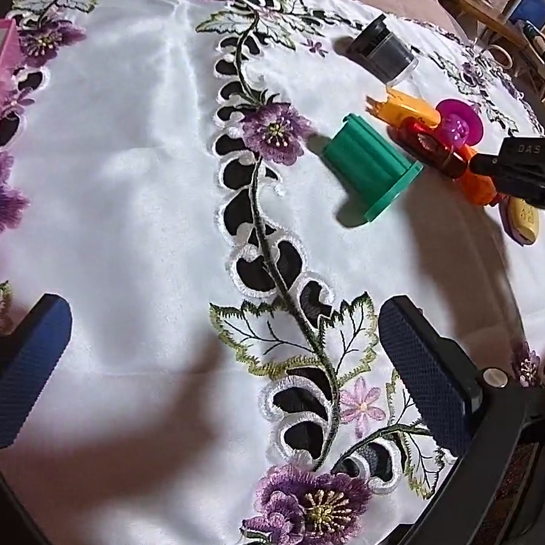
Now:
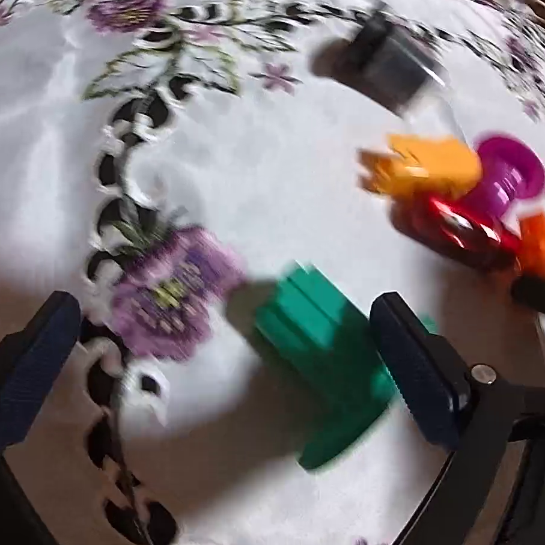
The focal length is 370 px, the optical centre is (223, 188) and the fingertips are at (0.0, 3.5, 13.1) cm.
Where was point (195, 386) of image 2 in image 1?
[296, 178]
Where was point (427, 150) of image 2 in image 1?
[409, 100]
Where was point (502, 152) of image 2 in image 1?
[456, 109]
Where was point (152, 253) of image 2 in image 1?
[263, 110]
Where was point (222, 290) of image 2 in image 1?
[303, 135]
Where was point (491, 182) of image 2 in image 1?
[448, 127]
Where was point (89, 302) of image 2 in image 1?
[225, 129]
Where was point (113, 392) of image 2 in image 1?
[253, 173]
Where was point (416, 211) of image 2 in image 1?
[403, 129]
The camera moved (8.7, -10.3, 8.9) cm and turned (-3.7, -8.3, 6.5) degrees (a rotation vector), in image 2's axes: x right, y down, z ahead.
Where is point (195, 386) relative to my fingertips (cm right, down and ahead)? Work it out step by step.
Match in image 1: (296, 178)
Lens distortion: too large to triangulate
Estimated depth ≈ 12.6 cm
Right of the camera ≈ -1.1 cm
Down from the camera ≈ 7.5 cm
From the fingertips = (right, down, depth) - fingertips = (-1.1, 7.5, 12.6) - (0.0, 3.5, 13.1) = (-1.1, 4.0, -0.5) cm
Between the fingers? no
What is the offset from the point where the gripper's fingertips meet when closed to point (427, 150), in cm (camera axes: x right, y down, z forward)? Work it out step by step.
Match in image 1: (409, 100)
Lens distortion: too large to triangulate
Estimated depth ≈ 18.0 cm
Right of the camera ≈ 11.2 cm
Down from the camera ≈ -2.1 cm
From the fingertips = (right, down, depth) - fingertips = (11.2, -2.1, 18.0) - (0.0, 3.5, 13.1) = (11.2, -5.6, 4.9) cm
Between the fingers? no
